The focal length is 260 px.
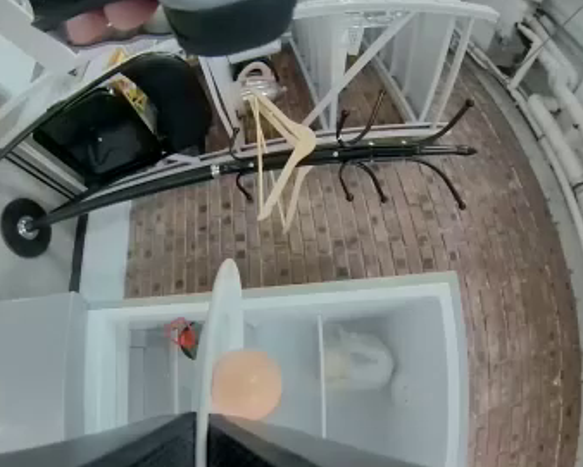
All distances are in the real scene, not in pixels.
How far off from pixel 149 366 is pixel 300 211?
0.903 m

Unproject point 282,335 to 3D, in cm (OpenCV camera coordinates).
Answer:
(-2.2, 34.8, 86.5)

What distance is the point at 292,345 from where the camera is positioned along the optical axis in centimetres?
85.4

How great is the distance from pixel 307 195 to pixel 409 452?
3.404 feet

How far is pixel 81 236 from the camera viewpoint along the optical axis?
1141 millimetres

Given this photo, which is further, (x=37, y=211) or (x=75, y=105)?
(x=37, y=211)

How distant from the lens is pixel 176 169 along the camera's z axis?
1234 mm

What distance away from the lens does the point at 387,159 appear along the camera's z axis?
2.580 feet

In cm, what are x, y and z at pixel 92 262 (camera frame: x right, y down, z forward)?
(-102.2, 11.4, 109.3)

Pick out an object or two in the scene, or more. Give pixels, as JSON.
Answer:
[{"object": "egg", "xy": [247, 383]}, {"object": "plate", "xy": [221, 338]}]

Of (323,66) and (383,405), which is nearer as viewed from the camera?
(383,405)

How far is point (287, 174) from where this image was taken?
714 mm

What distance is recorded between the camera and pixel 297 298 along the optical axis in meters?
0.495

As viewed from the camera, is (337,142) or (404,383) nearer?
(404,383)

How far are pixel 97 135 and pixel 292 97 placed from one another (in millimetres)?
1033

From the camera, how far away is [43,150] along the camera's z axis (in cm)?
85.3

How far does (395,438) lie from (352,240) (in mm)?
763

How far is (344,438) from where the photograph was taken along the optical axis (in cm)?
69.7
